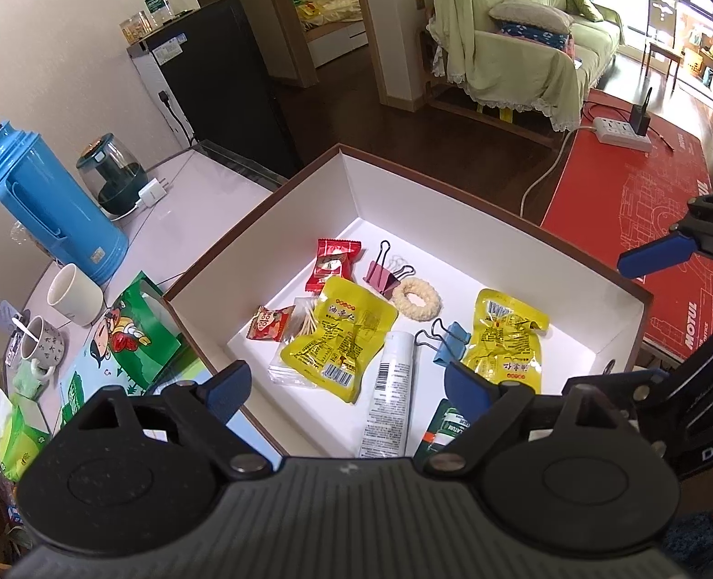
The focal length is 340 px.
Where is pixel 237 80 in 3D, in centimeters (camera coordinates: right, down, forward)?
(-33.4, -59.3, 78.9)

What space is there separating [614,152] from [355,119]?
5.651 feet

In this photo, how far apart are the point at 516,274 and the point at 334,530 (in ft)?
0.984

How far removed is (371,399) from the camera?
0.970 ft

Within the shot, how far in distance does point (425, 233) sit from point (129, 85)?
3.587 feet

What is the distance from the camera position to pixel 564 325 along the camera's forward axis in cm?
29.1

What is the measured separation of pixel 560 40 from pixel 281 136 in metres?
1.520

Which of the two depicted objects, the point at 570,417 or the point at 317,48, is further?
the point at 317,48

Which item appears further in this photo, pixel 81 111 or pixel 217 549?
pixel 81 111

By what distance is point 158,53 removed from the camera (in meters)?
0.582

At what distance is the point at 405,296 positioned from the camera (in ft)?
1.142

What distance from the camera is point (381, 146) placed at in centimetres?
175.5

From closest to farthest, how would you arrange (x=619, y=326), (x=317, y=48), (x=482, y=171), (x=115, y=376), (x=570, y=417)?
(x=570, y=417)
(x=619, y=326)
(x=115, y=376)
(x=482, y=171)
(x=317, y=48)

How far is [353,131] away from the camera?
1.886 m

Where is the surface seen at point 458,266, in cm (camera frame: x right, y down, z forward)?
(11.2, -2.5, 36.0)

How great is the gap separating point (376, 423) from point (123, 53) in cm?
121.7

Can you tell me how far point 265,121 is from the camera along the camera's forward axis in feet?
3.081

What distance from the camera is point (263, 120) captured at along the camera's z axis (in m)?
0.933

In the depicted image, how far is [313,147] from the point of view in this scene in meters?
1.863

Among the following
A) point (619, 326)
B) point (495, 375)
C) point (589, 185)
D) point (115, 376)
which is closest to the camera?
point (619, 326)

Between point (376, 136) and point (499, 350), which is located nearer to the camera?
point (499, 350)

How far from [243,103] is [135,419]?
3.311ft

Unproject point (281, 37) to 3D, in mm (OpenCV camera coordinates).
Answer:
(-567, -1944, 2042)
